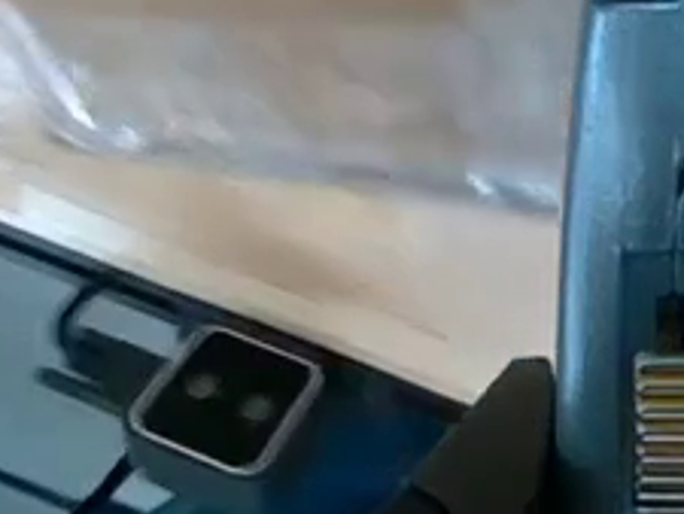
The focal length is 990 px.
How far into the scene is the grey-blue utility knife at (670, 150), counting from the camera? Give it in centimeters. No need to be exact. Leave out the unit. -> 7
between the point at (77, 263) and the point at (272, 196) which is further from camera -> point at (77, 263)
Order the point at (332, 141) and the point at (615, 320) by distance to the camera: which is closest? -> point at (615, 320)
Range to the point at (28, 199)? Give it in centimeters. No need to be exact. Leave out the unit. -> 35
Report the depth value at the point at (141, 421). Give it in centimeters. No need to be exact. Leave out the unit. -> 31
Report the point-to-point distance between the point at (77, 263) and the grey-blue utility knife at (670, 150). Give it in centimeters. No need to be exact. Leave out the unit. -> 31
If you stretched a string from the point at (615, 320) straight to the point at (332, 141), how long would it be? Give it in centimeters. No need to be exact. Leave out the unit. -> 20
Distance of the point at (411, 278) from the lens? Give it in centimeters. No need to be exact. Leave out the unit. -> 29
